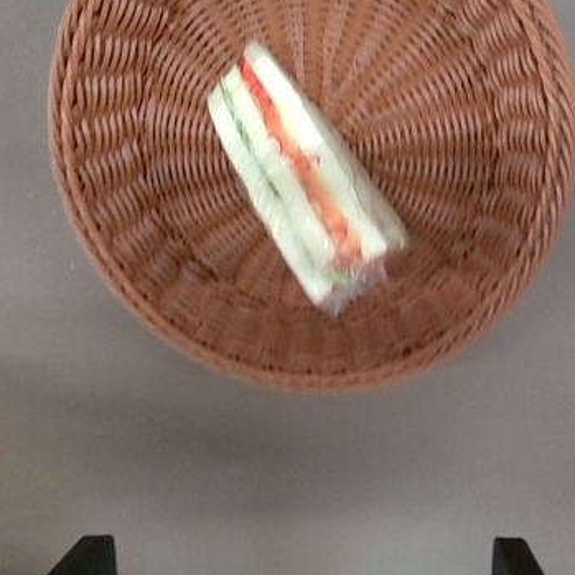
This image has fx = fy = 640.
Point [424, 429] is 0 mm above the table.
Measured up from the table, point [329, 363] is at 44 mm.
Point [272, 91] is 53 mm above the table.
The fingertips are 295 mm off the table.
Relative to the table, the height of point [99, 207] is 44 mm.
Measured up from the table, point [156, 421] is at 0 mm.
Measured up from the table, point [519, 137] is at 27 mm.
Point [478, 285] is 39 mm above the table.
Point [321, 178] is 95 mm above the table.
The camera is 418 mm above the table.
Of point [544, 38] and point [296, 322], point [296, 322] is lower.
